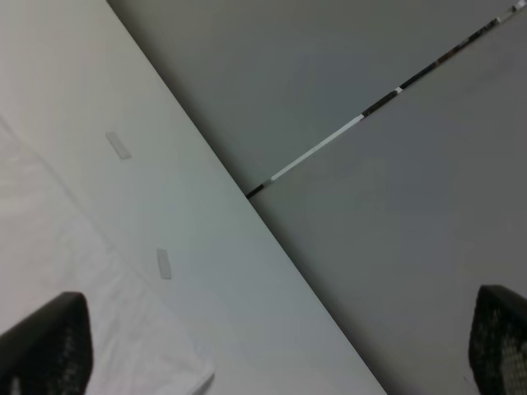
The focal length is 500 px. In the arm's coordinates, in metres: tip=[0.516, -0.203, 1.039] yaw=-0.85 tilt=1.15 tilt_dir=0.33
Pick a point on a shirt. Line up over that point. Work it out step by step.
Shirt: pixel (74, 271)
Spot straight below the gripper: below the image
Offset right in the image ≈ 0.057 m
Offset up in the image ≈ 0.144 m
Image right, in the arm's axes = (cos(yaw), sin(yaw)) = (cos(-0.85), sin(-0.85)) = (0.660, -0.751)
Image up, in the arm's axes = (-sin(yaw), cos(yaw)) = (0.751, 0.660)
Move = offset right * image right + offset up * image up = 0.057 * (0.660, -0.751) + 0.144 * (0.751, 0.660) = (0.146, 0.052) m
Target = tip + move = (0.516, -0.203) + (0.146, 0.052) = (0.662, -0.151) m
Length of the move = sqrt(0.146^2 + 0.052^2) = 0.155 m
Lined up before moving (within 0.02 m)? 0.155 >= 0.02, so no
